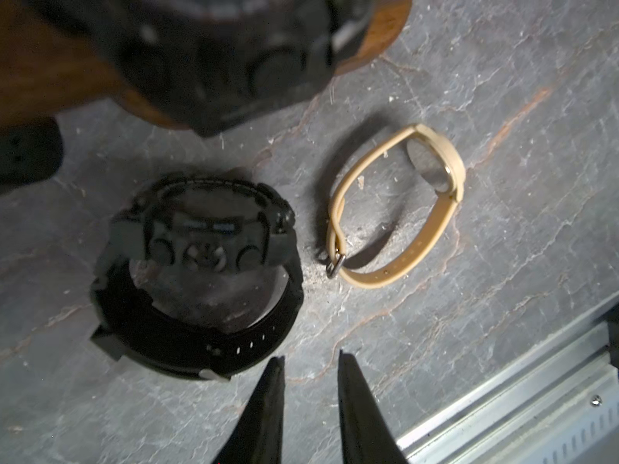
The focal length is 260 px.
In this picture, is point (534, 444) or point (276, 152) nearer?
point (276, 152)

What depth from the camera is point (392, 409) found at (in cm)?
16.9

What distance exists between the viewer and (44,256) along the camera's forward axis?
0.347 feet

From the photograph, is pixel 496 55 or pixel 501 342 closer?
pixel 496 55

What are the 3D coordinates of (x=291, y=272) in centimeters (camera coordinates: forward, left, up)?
(9.4, 0.6, -1.3)

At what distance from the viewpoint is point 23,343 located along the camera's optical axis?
110 millimetres

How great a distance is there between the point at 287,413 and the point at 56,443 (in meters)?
0.107

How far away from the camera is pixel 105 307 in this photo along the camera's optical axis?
0.089 m

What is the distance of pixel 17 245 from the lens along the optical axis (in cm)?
10.3

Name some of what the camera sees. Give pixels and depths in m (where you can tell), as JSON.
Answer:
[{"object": "beige watch", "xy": [397, 209], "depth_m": 0.143}, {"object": "black watch", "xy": [196, 273]}]

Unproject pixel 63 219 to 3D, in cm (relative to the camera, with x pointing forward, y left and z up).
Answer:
(10.5, 10.0, 0.5)

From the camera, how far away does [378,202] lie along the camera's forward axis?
0.139m

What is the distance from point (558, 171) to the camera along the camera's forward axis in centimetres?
16.9

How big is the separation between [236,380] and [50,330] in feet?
0.274

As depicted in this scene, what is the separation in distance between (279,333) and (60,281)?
0.094m

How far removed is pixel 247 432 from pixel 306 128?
0.110 metres

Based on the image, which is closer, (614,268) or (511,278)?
(511,278)

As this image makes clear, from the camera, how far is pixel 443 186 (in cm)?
12.1
